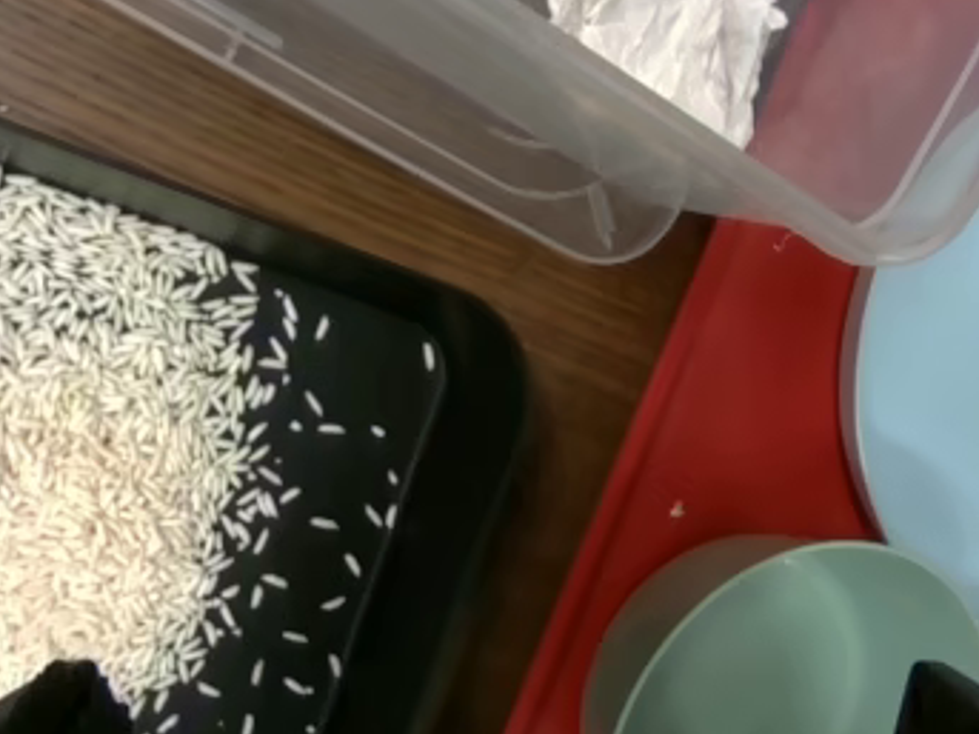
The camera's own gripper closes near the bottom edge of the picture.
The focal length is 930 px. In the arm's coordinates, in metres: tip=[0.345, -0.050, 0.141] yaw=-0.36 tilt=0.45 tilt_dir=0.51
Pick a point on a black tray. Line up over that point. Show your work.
Black tray: pixel (449, 409)
Going straight down, the gripper lands at: (334, 446)
Gap right in the picture ≈ 0.029 m
Gap up in the picture ≈ 0.009 m
Picture right, in the arm's axes = (cos(yaw), sin(yaw)) = (cos(-0.36), sin(-0.36)) = (0.936, -0.352)
Picture up, in the arm's axes = (-sin(yaw), cos(yaw)) = (0.352, 0.936)
Move = gap right × picture right + gap up × picture up = 0.029 × (0.936, -0.352) + 0.009 × (0.352, 0.936) = (0.030, -0.002) m
New position = tip + move = (0.345, -0.050) + (0.030, -0.002) = (0.375, -0.052) m
Length of the move = √(0.030² + (-0.002)²) = 0.030 m
Lined up before moving (within 0.02 m)? 0.030 ≥ 0.02, so no
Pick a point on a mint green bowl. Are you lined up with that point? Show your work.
Mint green bowl: pixel (769, 641)
Going straight down, the gripper lands at: (334, 446)
Gap right in the picture ≈ 0.130 m
Gap up in the picture ≈ -0.067 m
Picture right, in the arm's axes = (cos(yaw), sin(yaw)) = (cos(-0.36), sin(-0.36)) = (0.936, -0.352)
Picture up, in the arm's axes = (-sin(yaw), cos(yaw)) = (0.352, 0.936)
Move = gap right × picture right + gap up × picture up = 0.130 × (0.936, -0.352) + (-0.067) × (0.352, 0.936) = (0.098, -0.108) m
New position = tip + move = (0.345, -0.050) + (0.098, -0.108) = (0.443, -0.158) m
Length of the move = √(0.098² + (-0.108)²) = 0.146 m
Lined up (within 0.02 m)? 0.146 ≥ 0.02, so no
